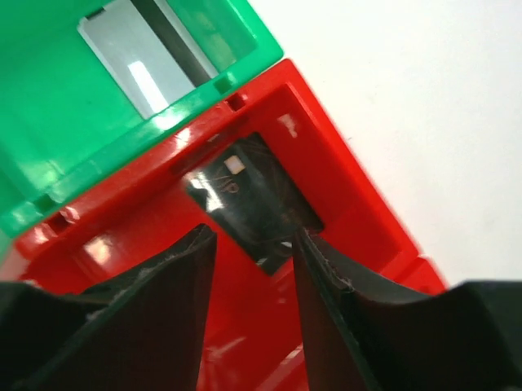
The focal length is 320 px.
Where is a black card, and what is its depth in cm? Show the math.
Location: (245, 191)
Edges: (223, 229), (291, 179)
Apparent size = √((291 − 223)² + (229 − 179)²) = 84 px
Physical size ≈ 5.8 cm
Distance = focal length × physical size / apparent size = 320 × 5.8 / 84 = 22.1 cm
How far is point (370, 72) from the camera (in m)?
0.250
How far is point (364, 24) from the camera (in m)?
0.251
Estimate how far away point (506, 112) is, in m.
0.276
